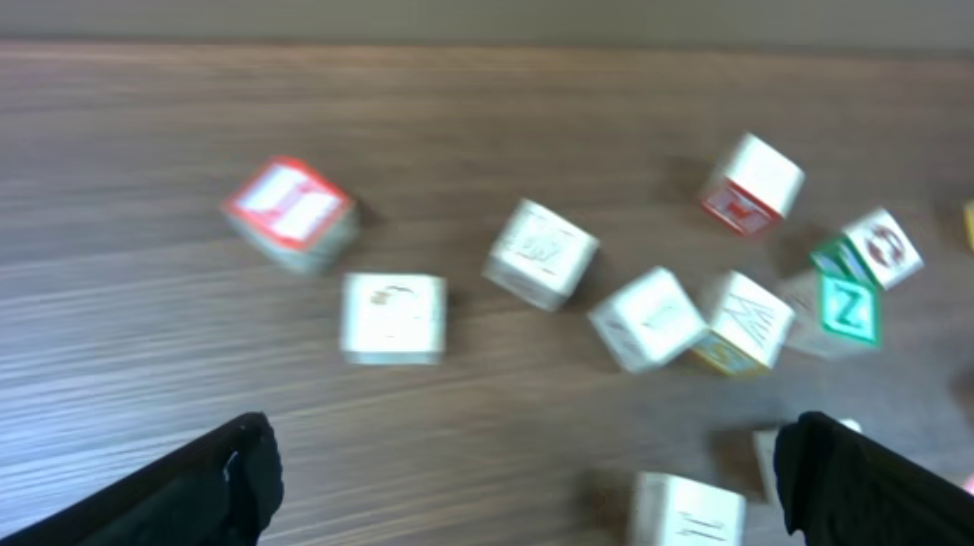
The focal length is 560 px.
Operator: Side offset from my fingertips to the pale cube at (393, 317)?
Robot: left: 0.054 m
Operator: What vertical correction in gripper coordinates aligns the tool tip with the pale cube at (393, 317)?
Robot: down: 0.046 m
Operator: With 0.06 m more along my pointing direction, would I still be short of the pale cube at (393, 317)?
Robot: yes
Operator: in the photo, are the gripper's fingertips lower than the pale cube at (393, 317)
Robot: yes
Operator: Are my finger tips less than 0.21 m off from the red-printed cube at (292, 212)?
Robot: yes
